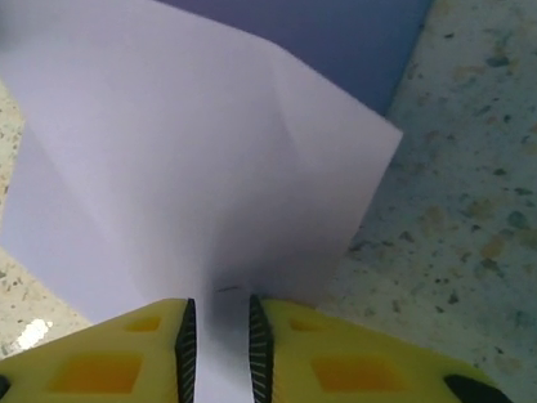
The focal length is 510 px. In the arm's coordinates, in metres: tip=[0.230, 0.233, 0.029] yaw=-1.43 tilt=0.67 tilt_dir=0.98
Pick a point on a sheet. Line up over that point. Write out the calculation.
Sheet: pixel (222, 319)
Where the gripper would land: (268, 292)
Gap right in the image ~ -0.012 m
Gap up in the image ~ -0.008 m
Image right, in the arm's axes = (cos(yaw), sin(yaw)) = (cos(-1.43), sin(-1.43)) = (0.140, -0.990)
Image up, in the arm's axes = (-sin(yaw), cos(yaw)) = (0.990, 0.140)
Move = gap right * image right + gap up * image up = -0.012 * (0.140, -0.990) + (-0.008) * (0.990, 0.140) = (-0.010, 0.011) m
Goal = tip + move = (0.230, 0.233) + (-0.010, 0.011) = (0.220, 0.244) m
Distance to move = sqrt((-0.010)**2 + 0.011**2) = 0.015 m
Lined up already (within 0.02 m)? 0.015 < 0.02, so yes
